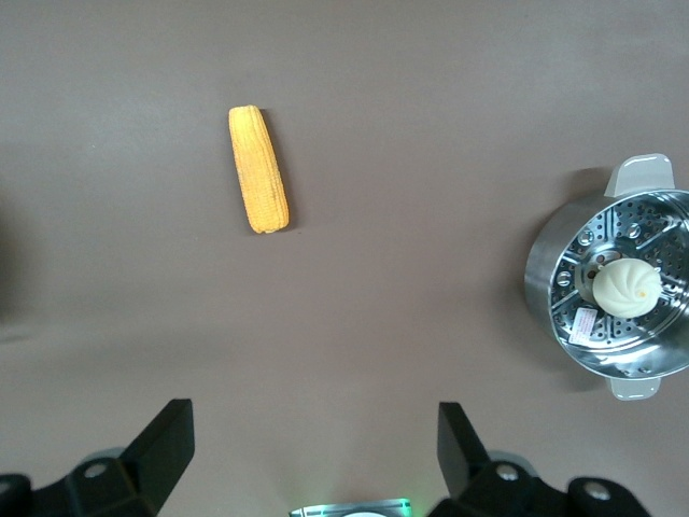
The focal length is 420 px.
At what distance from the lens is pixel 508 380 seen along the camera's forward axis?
1.999 ft

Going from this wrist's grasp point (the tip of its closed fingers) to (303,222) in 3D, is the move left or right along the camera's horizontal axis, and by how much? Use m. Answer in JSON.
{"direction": "left", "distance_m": 0.048}

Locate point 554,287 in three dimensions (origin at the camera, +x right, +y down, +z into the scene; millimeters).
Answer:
(276, 36, 551)

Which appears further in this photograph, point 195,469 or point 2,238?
point 195,469

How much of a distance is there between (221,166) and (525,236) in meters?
0.41

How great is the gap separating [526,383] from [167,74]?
2.122 feet

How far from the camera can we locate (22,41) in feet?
1.67

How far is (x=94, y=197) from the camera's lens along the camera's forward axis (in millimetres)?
554

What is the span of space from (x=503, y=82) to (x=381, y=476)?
594 millimetres

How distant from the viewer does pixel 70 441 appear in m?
0.65

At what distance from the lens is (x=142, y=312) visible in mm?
592

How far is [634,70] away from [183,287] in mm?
644

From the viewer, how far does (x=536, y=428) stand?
2.061ft

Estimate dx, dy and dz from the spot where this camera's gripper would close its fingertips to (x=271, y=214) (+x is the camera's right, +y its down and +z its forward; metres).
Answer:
(-0.082, -0.115, 0.349)

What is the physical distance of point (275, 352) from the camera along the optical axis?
1.981ft

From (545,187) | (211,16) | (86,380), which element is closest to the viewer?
(211,16)

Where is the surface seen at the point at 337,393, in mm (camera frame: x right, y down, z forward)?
(-15, 198, 618)

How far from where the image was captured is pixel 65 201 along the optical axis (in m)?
0.56

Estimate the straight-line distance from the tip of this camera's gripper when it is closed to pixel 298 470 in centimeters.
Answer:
56.1

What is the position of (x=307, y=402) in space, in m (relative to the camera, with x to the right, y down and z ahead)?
(-0.060, 0.212, 0.622)

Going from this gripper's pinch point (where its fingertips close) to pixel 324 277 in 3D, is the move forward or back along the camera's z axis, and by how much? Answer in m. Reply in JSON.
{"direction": "forward", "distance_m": 0.412}

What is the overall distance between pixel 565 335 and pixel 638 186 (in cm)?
21.0

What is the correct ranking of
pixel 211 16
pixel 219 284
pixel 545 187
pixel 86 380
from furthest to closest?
pixel 86 380
pixel 219 284
pixel 545 187
pixel 211 16

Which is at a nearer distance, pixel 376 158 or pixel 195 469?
pixel 376 158

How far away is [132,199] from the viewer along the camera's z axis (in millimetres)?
554

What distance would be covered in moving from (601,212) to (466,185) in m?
0.16

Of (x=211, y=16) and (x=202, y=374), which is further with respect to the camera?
(x=202, y=374)
